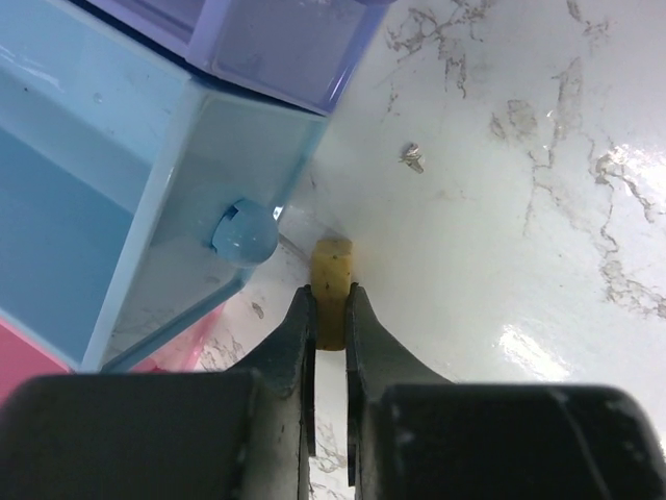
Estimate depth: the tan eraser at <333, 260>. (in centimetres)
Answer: 13.6cm
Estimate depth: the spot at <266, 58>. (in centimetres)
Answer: 8.4cm
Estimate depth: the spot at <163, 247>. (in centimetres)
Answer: 9.1cm
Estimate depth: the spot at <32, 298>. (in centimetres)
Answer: 11.0cm
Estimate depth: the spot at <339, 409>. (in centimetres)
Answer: 16.7cm
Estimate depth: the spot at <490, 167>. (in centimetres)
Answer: 12.9cm
